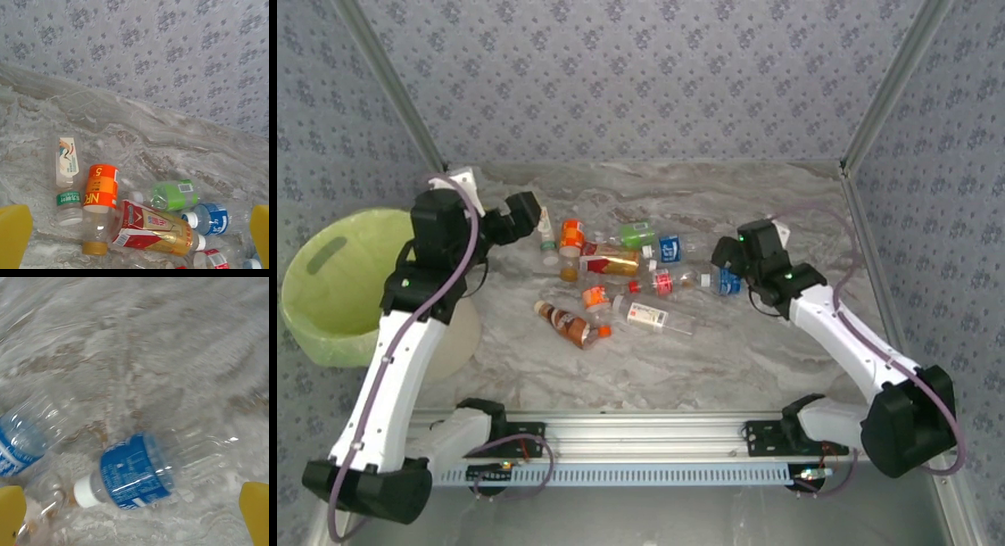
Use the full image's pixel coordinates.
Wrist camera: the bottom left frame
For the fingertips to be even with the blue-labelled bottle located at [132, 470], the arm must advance 0.070 m.
